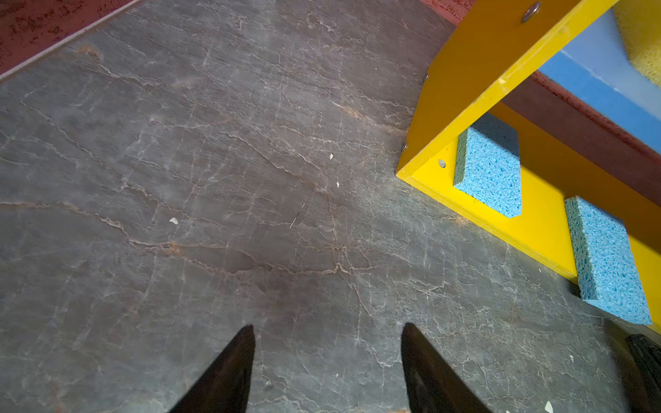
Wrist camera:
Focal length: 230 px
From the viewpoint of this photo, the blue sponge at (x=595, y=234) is 27 cm away.
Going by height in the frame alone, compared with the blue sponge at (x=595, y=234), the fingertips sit lower.
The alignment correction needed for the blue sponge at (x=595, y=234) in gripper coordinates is 31 cm right and 6 cm down.
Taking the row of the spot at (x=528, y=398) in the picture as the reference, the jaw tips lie above it.
